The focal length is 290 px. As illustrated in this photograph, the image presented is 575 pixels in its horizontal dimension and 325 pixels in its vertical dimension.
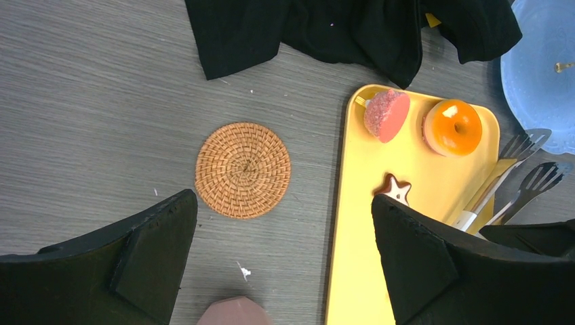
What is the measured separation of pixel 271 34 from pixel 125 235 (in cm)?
24.6

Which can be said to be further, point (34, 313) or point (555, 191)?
point (555, 191)

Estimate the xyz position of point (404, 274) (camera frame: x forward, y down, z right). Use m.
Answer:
(0.106, 0.040, 0.043)

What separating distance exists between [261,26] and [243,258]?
0.231 metres

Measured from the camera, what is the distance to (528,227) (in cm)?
31.5

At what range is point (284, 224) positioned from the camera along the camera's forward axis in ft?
1.031

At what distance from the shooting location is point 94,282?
2.80 inches

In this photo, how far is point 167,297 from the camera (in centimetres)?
11.4

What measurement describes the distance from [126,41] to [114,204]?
0.152 m

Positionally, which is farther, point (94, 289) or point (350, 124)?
point (350, 124)

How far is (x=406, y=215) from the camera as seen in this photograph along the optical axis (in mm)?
107

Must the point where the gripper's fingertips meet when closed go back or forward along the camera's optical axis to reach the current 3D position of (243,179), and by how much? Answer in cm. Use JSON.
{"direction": "forward", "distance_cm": 14.7}

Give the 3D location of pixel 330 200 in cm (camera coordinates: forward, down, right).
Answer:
(32.8, 4.1, 4.8)

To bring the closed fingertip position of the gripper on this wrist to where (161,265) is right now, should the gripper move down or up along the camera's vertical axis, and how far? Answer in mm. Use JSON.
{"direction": "down", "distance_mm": 19}

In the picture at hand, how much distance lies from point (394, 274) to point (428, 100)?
0.982 feet

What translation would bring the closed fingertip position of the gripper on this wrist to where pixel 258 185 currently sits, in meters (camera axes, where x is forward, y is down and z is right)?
(0.151, 0.004, -0.028)

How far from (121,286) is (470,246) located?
9.7 centimetres

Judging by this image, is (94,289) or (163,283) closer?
(94,289)

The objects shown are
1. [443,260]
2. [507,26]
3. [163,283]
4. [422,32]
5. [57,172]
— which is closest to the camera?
[443,260]

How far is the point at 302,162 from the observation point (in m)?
0.319

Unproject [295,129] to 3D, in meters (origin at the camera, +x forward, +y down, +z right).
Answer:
(0.316, -0.037, 0.009)

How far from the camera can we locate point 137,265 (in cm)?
9.1

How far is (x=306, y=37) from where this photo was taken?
11.80 inches

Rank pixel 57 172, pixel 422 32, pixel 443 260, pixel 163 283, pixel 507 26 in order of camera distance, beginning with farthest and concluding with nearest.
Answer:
pixel 422 32
pixel 507 26
pixel 57 172
pixel 163 283
pixel 443 260

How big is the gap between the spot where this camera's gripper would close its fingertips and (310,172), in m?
0.175

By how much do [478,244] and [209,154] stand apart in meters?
0.246

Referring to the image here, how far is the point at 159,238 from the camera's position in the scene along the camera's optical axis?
0.349ft
